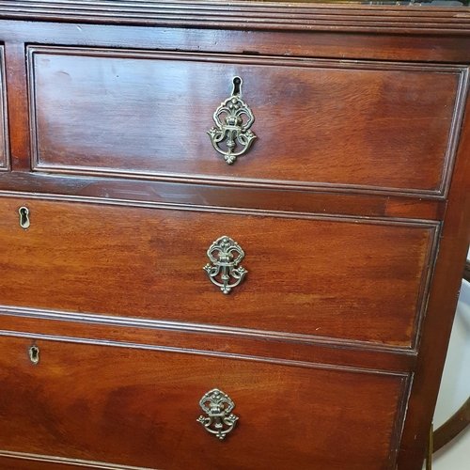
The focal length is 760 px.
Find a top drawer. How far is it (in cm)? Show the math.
Position in the image: (284, 110)
Endpoints: (32, 106), (457, 129)
Apparent size = √((457 − 32)² + (129 − 106)²) = 426 px
True size ≈ 45.0 cm
Distance from the camera = focal length × true size ÷ apparent size = 760 × 45.0 ÷ 426 = 80.3 cm
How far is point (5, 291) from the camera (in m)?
0.901
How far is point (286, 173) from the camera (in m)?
0.818
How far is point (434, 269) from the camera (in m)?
0.828
